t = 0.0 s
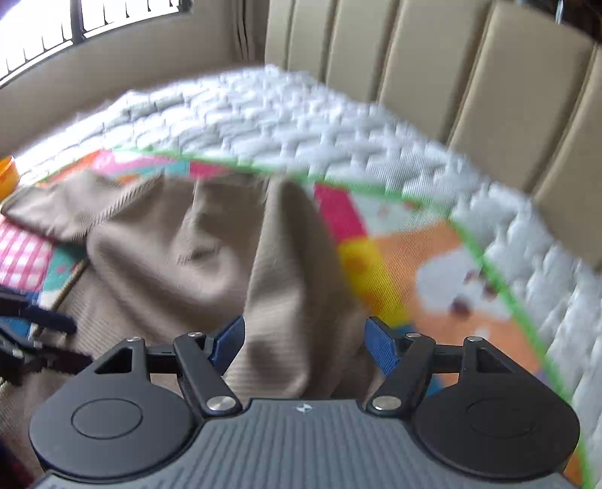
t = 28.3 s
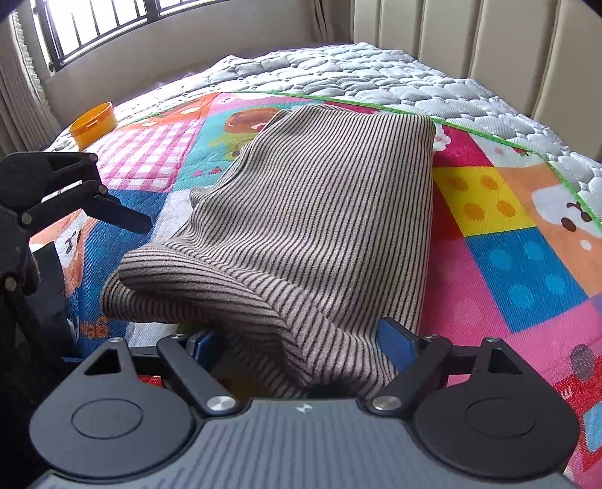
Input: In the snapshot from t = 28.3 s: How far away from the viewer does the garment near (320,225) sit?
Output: approx. 18.8 cm
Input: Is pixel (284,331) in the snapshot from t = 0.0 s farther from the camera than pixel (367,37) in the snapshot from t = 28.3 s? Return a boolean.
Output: false
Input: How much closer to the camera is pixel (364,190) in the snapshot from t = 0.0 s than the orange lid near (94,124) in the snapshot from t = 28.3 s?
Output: 12.2 cm
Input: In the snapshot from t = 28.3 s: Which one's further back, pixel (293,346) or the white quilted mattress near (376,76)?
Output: the white quilted mattress near (376,76)
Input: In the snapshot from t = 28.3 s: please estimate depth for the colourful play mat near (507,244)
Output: approx. 20.4 cm
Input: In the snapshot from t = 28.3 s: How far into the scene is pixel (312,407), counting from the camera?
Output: approx. 5.4 cm
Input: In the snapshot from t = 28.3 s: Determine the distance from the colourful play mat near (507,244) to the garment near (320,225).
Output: approx. 17.3 cm
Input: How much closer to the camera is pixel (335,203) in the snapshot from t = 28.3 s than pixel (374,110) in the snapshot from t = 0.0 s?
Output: 29.6 cm
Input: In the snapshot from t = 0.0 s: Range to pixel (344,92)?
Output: approx. 57.0 cm
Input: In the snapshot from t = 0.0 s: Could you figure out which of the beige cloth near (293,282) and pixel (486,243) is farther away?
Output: pixel (486,243)
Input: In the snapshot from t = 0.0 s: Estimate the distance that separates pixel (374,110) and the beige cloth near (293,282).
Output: approx. 47.3 cm
